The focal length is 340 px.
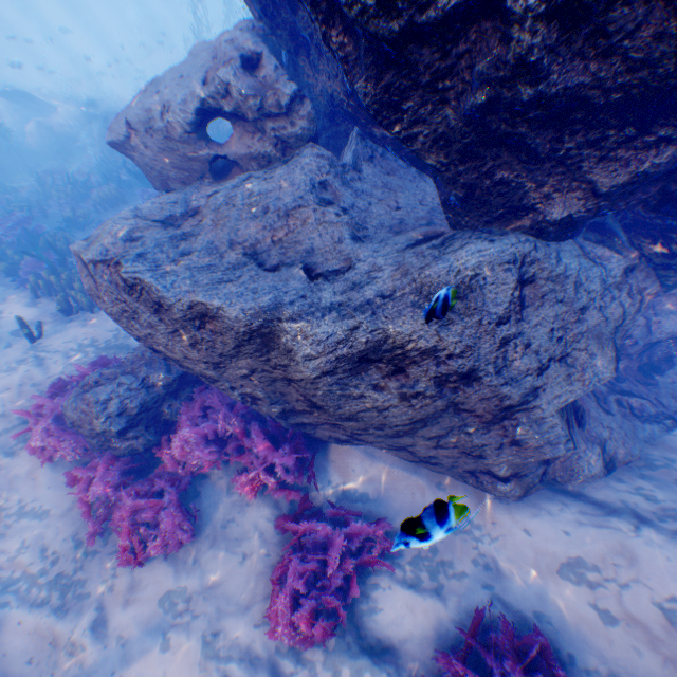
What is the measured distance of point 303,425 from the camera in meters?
5.59

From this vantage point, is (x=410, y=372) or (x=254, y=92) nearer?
(x=410, y=372)

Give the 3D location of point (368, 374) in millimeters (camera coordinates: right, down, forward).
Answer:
(365, 442, 4102)

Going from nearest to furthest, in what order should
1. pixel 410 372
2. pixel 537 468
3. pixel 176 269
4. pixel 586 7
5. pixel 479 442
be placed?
pixel 586 7 → pixel 410 372 → pixel 176 269 → pixel 479 442 → pixel 537 468

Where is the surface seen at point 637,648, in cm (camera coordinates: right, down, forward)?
(313, 325, 354)

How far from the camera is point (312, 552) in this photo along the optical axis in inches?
187

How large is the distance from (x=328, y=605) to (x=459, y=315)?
4.02 metres

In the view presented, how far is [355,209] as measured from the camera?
488 centimetres

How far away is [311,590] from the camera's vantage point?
14.4 ft

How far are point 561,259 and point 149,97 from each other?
689 cm

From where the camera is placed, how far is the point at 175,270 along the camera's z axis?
4320mm

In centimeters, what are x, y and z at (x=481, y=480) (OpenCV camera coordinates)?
(223, 221, 527)

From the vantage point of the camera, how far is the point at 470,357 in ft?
12.9

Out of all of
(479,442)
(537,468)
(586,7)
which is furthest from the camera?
(537,468)

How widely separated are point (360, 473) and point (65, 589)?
4658mm

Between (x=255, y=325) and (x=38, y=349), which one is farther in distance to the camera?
(x=38, y=349)

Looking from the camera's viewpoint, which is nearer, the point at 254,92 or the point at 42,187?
the point at 254,92

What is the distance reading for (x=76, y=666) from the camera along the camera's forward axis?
173 inches

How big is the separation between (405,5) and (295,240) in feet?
8.64

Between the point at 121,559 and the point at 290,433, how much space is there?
299 cm

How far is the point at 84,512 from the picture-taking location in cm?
548

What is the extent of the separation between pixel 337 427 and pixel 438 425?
1537 millimetres

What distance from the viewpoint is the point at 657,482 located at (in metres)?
4.96
